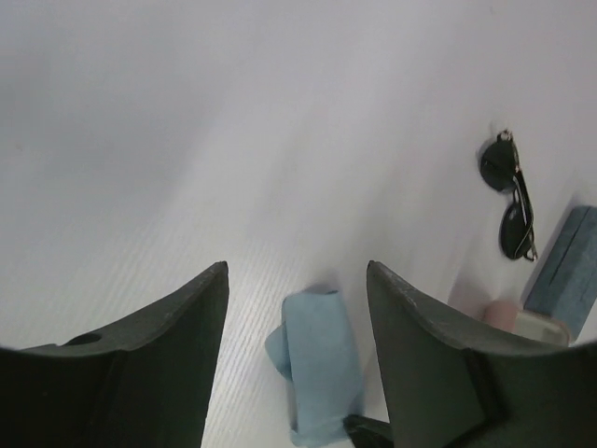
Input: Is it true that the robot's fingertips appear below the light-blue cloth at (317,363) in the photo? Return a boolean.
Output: False
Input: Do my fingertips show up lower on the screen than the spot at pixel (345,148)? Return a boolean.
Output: True
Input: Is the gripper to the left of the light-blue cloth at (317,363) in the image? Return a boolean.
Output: True
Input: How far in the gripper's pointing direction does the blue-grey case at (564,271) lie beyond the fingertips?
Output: 13.8 cm
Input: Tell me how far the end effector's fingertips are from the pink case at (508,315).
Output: 28.1 cm
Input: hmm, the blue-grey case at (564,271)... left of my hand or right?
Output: Right
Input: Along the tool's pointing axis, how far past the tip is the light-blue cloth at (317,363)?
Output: 2.2 cm
